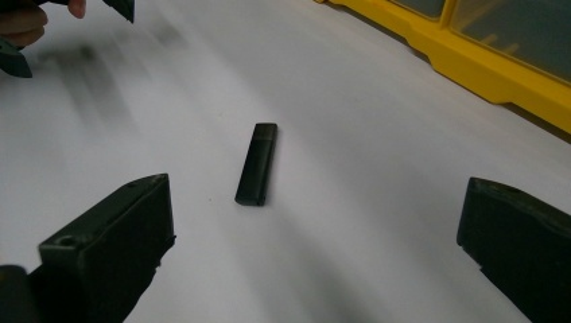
Planning a pinch grasp on the stick seen at (257, 163): how wide is it? [inches]
Answer:
0.7 inches
